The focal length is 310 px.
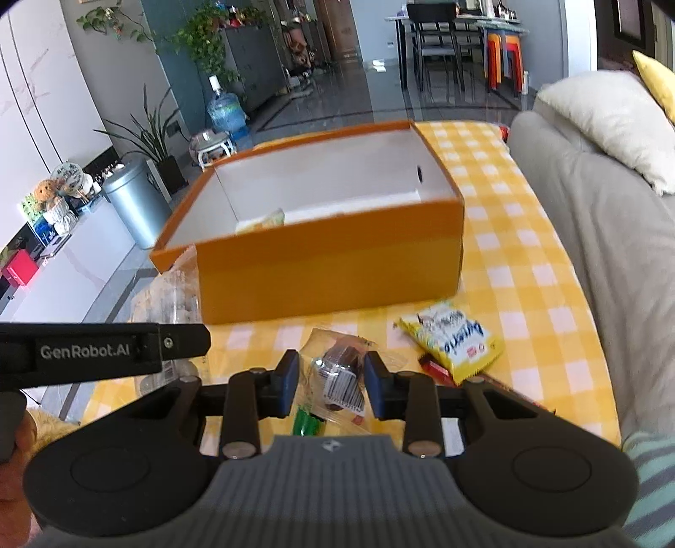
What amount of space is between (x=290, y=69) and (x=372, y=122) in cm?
275.7

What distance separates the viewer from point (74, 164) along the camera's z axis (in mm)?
1143

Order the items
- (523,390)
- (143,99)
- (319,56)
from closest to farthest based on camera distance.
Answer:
(523,390), (143,99), (319,56)

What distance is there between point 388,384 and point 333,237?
172mm

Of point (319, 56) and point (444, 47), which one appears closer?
point (444, 47)

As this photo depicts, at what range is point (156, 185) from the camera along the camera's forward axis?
1287mm

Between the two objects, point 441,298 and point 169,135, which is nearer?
point 441,298

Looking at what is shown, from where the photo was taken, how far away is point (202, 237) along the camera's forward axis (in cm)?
37.9

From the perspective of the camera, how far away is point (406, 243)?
0.259 m

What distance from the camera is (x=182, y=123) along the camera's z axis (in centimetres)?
204.8

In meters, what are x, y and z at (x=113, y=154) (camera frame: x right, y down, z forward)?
(-1.319, -0.778, 1.445)

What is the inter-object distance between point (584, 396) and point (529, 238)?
8.28 inches

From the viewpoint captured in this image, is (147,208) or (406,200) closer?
(406,200)

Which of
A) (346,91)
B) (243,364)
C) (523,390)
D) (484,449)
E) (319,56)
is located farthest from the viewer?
(319,56)

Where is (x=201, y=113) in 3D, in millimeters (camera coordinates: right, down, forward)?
(-1126, -1467, 2256)

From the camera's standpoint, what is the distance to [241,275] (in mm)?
288

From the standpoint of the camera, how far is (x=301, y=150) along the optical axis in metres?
0.407

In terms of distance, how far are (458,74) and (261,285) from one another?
10.096 feet

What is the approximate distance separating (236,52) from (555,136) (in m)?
2.660

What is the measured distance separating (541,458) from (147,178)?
154.7cm

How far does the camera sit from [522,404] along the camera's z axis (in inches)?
2.71

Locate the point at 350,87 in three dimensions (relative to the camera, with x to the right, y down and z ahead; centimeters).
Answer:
(18.3, -206.6, 285.7)

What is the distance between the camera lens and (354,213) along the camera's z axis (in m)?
0.240
